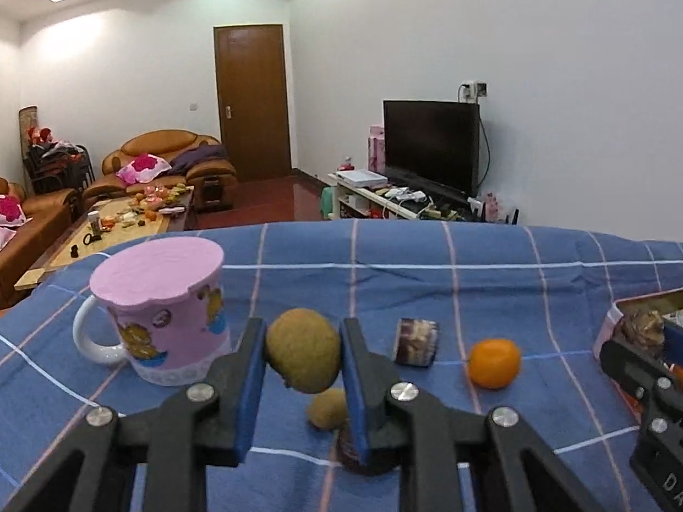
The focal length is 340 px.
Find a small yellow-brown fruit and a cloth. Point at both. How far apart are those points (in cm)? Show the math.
Small yellow-brown fruit: pixel (304, 353), depth ≈ 10.1 cm
Cloth: pixel (208, 152), depth ≈ 337.7 cm
Offset in the image plane ≈ 139.8 cm
Depth offset = 337.7 - 10.1 = 327.6 cm
Total distance = √(offset in the image plane² + depth offset²) = √(139.8² + 327.6²) = 356.2 cm
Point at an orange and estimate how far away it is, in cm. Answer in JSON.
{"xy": [493, 363], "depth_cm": 18.8}
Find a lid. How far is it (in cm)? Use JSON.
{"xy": [160, 271], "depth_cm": 21.6}
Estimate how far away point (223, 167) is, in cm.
312.4
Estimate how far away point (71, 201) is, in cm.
273.8
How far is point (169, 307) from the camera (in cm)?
19.6
